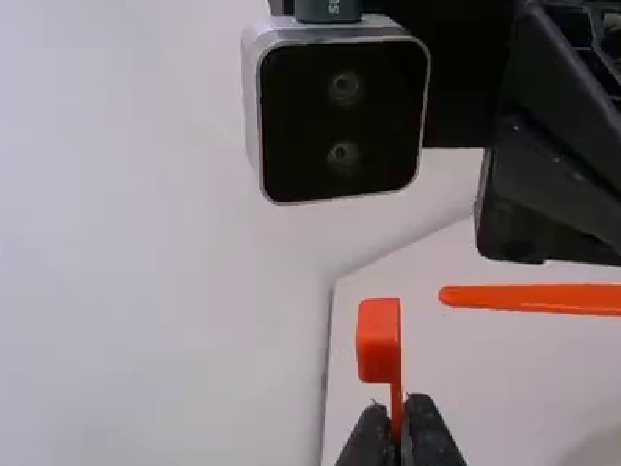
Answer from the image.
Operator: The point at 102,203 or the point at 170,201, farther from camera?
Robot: the point at 170,201
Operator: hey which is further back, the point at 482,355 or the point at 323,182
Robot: the point at 482,355
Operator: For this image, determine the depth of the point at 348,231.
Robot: roughly 105.0 cm
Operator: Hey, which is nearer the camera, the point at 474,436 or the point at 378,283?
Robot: the point at 474,436
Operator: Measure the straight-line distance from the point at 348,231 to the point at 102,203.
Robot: roughly 48.0 cm
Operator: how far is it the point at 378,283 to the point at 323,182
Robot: roughly 84.9 cm
